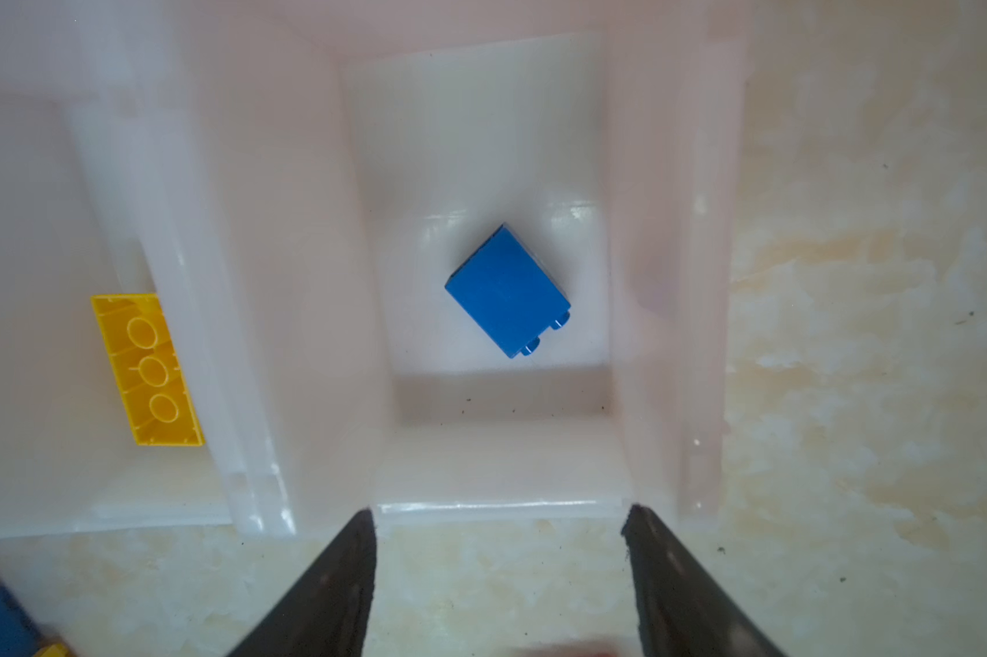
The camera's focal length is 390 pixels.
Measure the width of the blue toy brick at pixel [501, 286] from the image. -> 3.9 centimetres or so.
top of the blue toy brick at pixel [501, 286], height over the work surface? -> It reaches 2.0 centimetres.
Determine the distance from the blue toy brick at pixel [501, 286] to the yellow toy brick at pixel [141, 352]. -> Roughly 15.3 centimetres.
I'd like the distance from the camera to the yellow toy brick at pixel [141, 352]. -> Roughly 16.2 centimetres.
